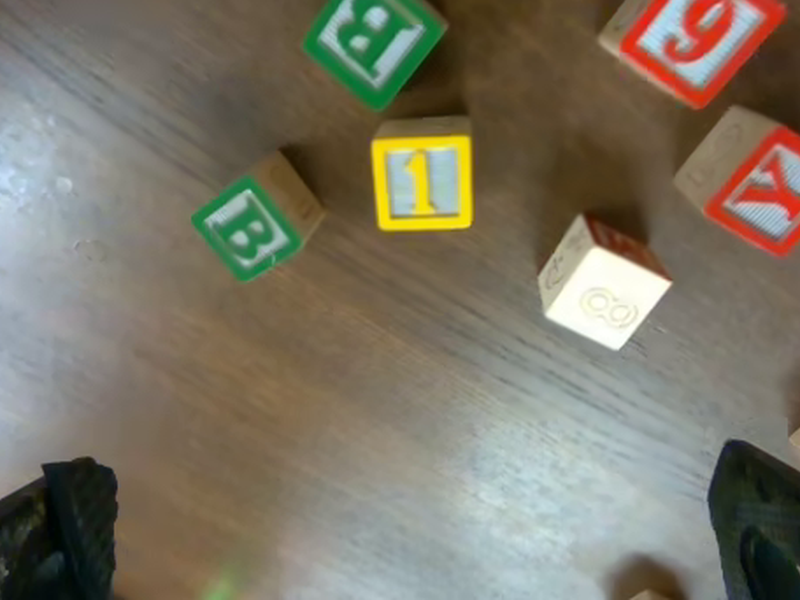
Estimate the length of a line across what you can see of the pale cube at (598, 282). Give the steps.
Physical size ≈ 3.8 cm
Edge pixels: (553, 254), (648, 314)
Apparent size = √((648 - 553)² + (314 - 254)²) = 112 px
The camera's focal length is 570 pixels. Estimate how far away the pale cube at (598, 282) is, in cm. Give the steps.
Depth = focal length × physical size / apparent size = 570 × 3.8 / 112 = 19.3 cm
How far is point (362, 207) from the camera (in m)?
0.22
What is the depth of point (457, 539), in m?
0.29
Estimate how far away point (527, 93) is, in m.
0.19
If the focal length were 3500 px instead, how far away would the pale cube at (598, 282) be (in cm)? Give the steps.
Depth = focal length × physical size / apparent size = 3500 × 3.8 / 112 = 118.8 cm
